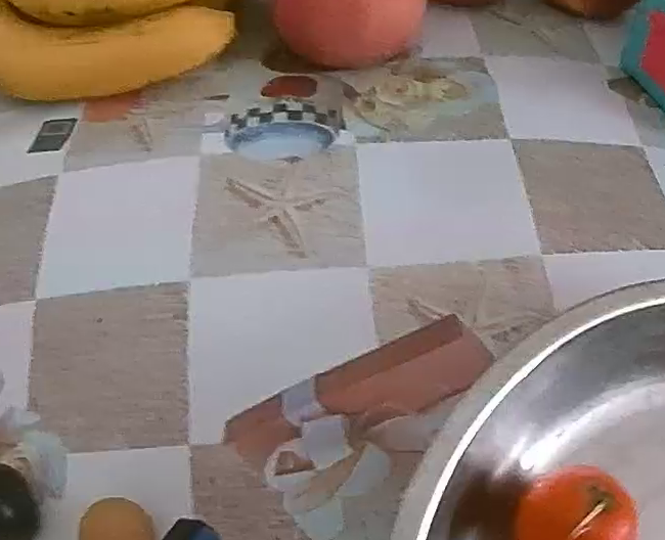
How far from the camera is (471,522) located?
0.565 ft

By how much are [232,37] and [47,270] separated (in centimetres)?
15.5

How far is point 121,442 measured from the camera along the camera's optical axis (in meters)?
0.205

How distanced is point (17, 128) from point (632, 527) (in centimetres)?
32.0

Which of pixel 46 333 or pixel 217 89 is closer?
pixel 46 333

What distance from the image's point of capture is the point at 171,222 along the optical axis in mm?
250

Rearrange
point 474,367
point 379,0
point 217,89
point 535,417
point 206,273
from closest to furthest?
point 535,417 → point 474,367 → point 206,273 → point 379,0 → point 217,89

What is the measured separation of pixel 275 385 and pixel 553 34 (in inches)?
9.54

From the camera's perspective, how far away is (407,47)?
1.007 ft

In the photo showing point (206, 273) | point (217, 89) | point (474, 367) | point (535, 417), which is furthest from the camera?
point (217, 89)

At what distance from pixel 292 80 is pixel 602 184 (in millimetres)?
151

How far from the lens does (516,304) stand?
22.4 centimetres

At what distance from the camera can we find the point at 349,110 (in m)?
0.280

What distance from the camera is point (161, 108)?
28.8 cm

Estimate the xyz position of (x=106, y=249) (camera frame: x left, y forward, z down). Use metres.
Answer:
(0.092, 0.246, -0.010)

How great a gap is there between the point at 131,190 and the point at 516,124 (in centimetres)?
17.2

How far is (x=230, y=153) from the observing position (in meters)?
0.268

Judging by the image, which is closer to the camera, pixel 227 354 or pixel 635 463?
pixel 635 463

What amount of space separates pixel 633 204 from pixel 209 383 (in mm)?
188

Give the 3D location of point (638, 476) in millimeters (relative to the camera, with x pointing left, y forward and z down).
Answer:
(-102, 187, 69)

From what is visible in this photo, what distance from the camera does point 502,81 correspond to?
0.955ft

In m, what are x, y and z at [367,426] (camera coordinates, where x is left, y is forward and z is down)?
(-0.011, 0.203, 0.052)

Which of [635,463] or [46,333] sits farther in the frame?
[46,333]
